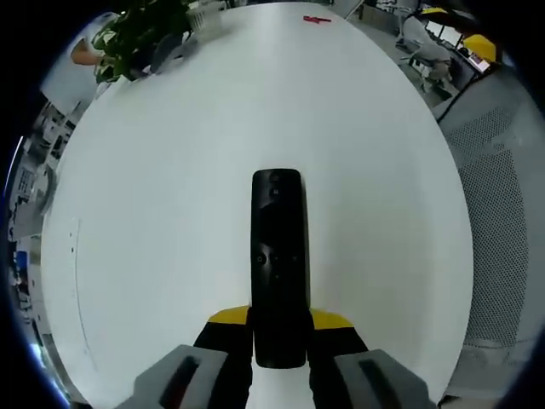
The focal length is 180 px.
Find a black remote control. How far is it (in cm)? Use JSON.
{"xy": [278, 264], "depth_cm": 11.4}
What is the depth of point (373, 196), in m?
0.142
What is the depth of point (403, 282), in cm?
12.3
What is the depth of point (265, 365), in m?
0.092
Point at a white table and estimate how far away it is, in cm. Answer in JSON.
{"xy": [170, 170], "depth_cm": 15.7}
